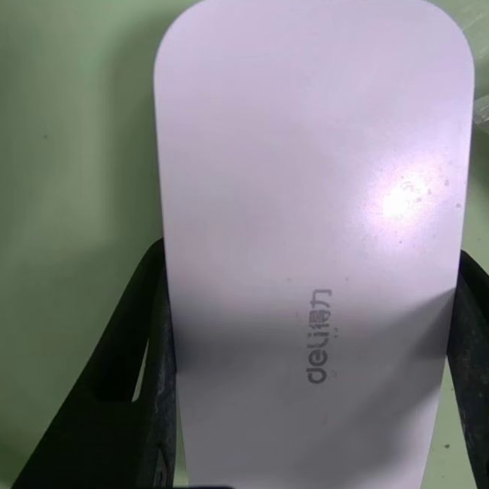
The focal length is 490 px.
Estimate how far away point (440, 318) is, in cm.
10.9
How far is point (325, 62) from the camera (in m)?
0.09
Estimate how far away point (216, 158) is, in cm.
9.5
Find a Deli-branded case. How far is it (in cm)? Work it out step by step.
Pixel: (309, 244)
Opposite edges: (166, 261), (458, 261)
Span in the image = 458 - 166 = 292 px
Actual span ≈ 6.2 cm
Distance = focal length * actual span / span in the image = 490 * 6.2 / 292 = 10.4 cm
